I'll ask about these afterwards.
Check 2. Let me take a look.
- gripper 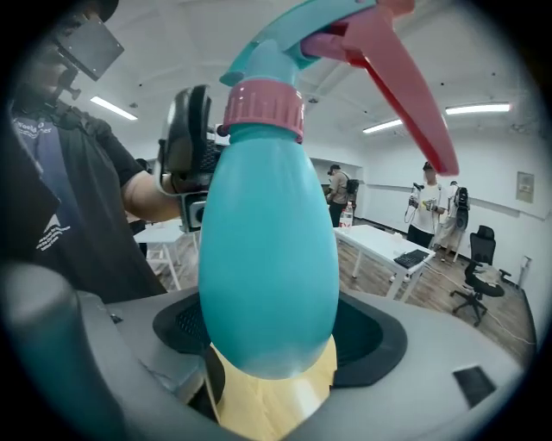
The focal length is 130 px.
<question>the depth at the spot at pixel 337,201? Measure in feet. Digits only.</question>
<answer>8.3</answer>
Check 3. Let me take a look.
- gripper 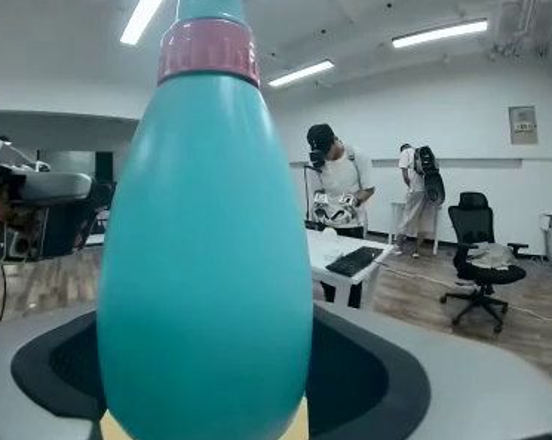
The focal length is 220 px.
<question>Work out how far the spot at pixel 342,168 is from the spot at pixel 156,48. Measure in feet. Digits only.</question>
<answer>13.9</answer>
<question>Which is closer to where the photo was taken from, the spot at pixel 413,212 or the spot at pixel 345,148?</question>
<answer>spot at pixel 345,148</answer>
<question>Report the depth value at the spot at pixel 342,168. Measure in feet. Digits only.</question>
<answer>5.7</answer>
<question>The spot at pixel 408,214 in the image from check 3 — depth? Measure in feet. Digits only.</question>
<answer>12.2</answer>
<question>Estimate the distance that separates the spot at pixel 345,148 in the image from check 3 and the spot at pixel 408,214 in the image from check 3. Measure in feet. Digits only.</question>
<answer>8.6</answer>
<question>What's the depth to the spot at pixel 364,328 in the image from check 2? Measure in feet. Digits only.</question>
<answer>0.3</answer>
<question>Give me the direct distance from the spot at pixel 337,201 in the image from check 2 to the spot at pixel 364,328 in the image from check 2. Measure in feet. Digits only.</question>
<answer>9.2</answer>
